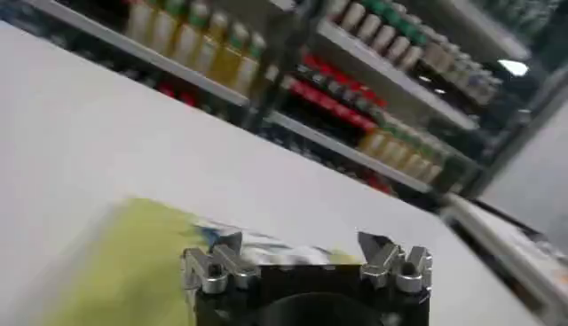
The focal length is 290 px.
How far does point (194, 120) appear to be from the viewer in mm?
506

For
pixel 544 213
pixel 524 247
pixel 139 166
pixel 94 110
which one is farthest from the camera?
pixel 544 213

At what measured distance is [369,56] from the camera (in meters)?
1.10

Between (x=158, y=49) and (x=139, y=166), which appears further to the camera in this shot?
(x=158, y=49)

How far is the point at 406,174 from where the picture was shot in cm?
137.2

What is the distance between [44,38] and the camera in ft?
3.02

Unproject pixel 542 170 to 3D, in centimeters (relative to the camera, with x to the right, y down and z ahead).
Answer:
(197.2, 2.9, 222.2)

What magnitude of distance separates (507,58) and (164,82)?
1.47 metres

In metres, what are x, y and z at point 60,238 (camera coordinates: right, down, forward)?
(-0.163, 0.053, 0.212)

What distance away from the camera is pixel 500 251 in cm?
105.0

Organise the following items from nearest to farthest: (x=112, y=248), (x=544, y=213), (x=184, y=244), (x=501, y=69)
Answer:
(x=112, y=248) → (x=184, y=244) → (x=501, y=69) → (x=544, y=213)

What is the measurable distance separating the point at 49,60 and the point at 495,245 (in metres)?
1.36

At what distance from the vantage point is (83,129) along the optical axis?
0.33 meters

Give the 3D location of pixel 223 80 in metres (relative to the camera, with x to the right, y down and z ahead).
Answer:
(-0.220, -0.309, 1.044)

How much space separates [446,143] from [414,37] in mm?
592

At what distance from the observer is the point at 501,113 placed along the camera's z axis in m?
1.27

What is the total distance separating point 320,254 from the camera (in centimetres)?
37.1

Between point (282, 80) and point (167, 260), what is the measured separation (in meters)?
0.82

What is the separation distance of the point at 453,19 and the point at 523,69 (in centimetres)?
38.5

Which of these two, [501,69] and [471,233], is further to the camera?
[501,69]

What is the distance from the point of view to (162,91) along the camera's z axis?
103.0 cm

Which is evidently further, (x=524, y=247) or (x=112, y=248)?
(x=524, y=247)

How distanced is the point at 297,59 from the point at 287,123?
25.7 cm
